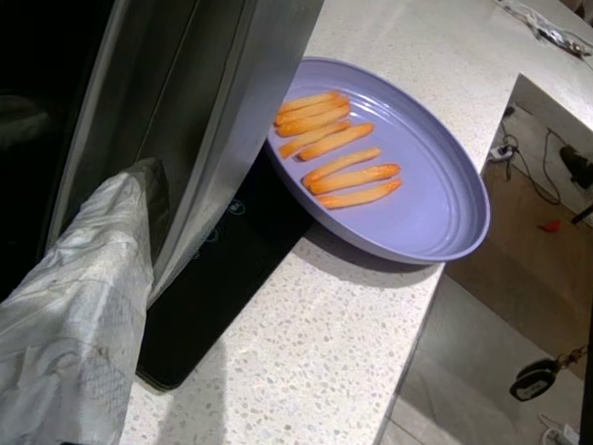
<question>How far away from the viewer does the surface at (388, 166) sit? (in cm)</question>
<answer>About 42.3 cm from the camera.</answer>
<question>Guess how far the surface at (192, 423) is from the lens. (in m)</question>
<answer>I'd say 0.253 m.</answer>
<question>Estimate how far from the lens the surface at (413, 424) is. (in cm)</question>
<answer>Somewhere near 125.1 cm.</answer>
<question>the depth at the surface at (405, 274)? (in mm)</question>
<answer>Looks like 377 mm.</answer>
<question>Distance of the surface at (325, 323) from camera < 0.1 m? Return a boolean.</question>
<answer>false</answer>
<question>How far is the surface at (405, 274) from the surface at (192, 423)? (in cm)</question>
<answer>Close to 18.2 cm.</answer>
